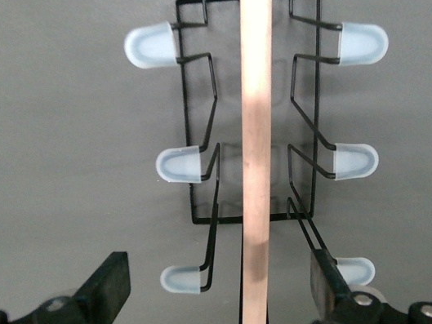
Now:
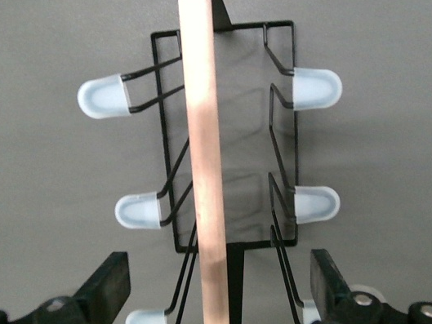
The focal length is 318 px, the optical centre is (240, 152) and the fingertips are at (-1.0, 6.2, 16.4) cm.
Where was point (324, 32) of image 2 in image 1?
[349, 4]
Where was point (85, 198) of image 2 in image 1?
[102, 168]
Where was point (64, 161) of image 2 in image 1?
[83, 129]
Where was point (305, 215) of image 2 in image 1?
[344, 172]
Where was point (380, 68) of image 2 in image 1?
[403, 43]
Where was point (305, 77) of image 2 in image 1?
[353, 33]
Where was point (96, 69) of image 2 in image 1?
[118, 36]
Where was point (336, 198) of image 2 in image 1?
[375, 156]
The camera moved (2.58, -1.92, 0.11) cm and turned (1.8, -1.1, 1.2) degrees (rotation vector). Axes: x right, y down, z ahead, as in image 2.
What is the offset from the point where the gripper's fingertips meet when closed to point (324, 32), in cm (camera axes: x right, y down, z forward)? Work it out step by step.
Same point in image 1: (349, 4)
Lens distortion: small
Without the rotation = (349, 4) rotated by (-1.8, 1.1, -1.2) degrees = (351, 13)
Disparity in x = 351 - 324 = 27 px
Pixels from centre = 351 - 240 = 111 px
Depth = (focal length · move right - pixels from centre · move ahead) / disparity = (318 · 2.58 - 111 · 0.11) / 27 = (820.44 - 12.21) / 27 = 808.23 / 27 = 29.9 cm
Right of the camera = (x - centre x) · depth / focal length = (324 - 240) · 29.9 / 318 = 7.9 cm
Down from the camera = (y - centre y) · depth / focal length = (32 - 152) · 29.9 / 318 = -11.3 cm
From the fingertips = (right, down, depth) - fingertips = (7.9, -11.3, 29.9) - (-1.0, 6.2, 16.4) = (8.9, -17.5, 13.5) cm
Is that point where the fingertips would close? no
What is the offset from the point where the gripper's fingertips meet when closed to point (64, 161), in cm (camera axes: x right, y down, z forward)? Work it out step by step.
Same point in image 1: (83, 129)
Lens distortion: small
Without the rotation = (83, 129) rotated by (-1.8, 1.1, -1.2) degrees = (90, 142)
Disparity in x = 90 - 64 = 26 px
Pixels from centre = 90 - 240 = -150 px
Depth = (focal length · move right - pixels from centre · move ahead) / disparity = (318 · 2.58 - (-150) · 0.11) / 26 = (820.44 - (-16.5)) / 26 = 836.94 / 26 = 32.2 cm
Right of the camera ≈ -18.0 cm
Down from the camera ≈ 0.9 cm
From the fingertips = (right, down, depth) - fingertips = (-18.0, 0.9, 32.2) - (-1.0, 6.2, 16.4) = (-17.0, -5.3, 15.8) cm
Is that point where the fingertips would close? no
